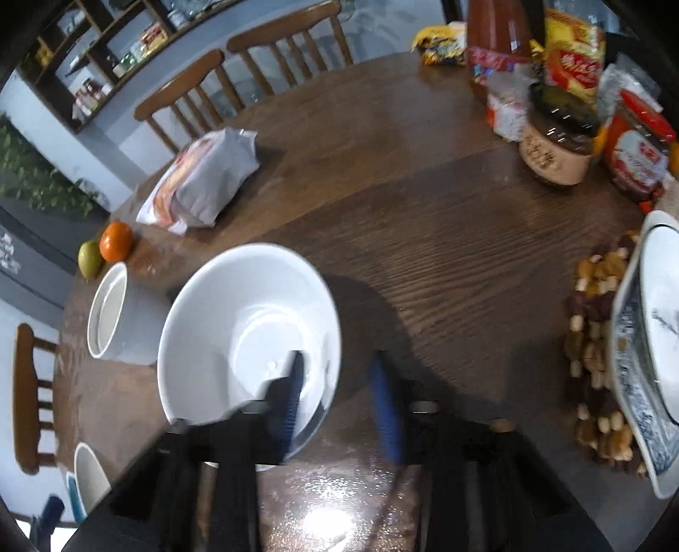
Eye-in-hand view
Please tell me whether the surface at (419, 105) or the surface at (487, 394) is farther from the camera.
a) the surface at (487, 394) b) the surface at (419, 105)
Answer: b)
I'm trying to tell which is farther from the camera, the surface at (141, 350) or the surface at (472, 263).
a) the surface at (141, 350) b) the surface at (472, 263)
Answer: a)
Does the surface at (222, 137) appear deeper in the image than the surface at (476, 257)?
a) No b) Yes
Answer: b)
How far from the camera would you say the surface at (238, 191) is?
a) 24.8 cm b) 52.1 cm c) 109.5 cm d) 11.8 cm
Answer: a)
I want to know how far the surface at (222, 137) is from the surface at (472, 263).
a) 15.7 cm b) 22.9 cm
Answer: b)
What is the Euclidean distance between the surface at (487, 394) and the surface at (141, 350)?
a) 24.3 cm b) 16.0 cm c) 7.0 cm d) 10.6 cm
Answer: a)
